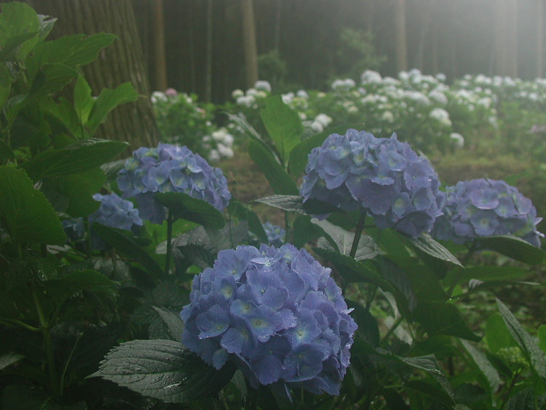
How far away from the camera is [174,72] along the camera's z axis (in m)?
7.33

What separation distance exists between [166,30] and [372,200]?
6.86 m

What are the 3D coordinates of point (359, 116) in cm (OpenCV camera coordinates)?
(85, -87, 484)

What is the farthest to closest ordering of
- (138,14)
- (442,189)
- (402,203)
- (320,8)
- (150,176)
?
(320,8), (138,14), (442,189), (150,176), (402,203)

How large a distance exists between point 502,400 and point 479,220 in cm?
62

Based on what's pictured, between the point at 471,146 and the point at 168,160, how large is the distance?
508 cm

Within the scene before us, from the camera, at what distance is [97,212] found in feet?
4.21

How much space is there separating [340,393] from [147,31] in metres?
6.13

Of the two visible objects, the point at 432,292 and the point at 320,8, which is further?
the point at 320,8

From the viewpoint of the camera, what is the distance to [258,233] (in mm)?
1183

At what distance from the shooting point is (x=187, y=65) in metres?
7.42

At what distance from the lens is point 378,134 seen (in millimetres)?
4484

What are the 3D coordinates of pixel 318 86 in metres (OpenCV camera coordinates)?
(0.78, -2.06, 8.56)

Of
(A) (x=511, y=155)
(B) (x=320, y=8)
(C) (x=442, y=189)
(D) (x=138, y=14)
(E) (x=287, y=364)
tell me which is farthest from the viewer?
(B) (x=320, y=8)

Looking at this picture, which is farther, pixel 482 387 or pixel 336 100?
pixel 336 100

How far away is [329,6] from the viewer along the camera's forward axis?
851cm

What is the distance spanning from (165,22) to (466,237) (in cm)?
673

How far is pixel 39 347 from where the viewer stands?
97cm

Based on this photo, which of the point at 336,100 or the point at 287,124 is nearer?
the point at 287,124

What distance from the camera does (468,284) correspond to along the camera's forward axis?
118 cm

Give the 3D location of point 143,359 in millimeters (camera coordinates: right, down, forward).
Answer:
(-171, 204, 653)

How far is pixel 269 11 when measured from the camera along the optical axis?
7848mm

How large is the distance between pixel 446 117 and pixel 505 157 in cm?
70
